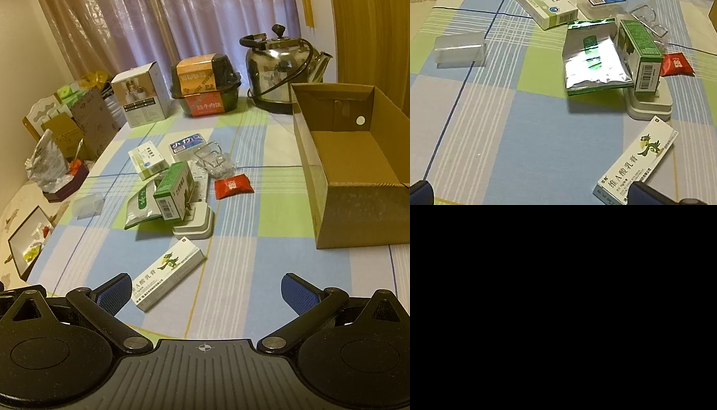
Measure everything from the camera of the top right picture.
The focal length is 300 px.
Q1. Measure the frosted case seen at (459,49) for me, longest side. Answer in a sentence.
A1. Measured end to end, the frosted case seen at (459,49) is approximately 7.4 cm.

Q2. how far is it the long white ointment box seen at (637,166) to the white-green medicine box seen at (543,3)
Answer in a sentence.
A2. The long white ointment box seen at (637,166) and the white-green medicine box seen at (543,3) are 32.3 cm apart.

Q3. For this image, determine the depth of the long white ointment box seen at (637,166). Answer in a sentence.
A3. Looking through the camera, the long white ointment box seen at (637,166) is about 30.6 cm away.

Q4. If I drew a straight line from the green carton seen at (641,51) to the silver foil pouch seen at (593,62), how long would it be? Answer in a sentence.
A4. distance from the green carton seen at (641,51) to the silver foil pouch seen at (593,62) is roughly 6.5 cm

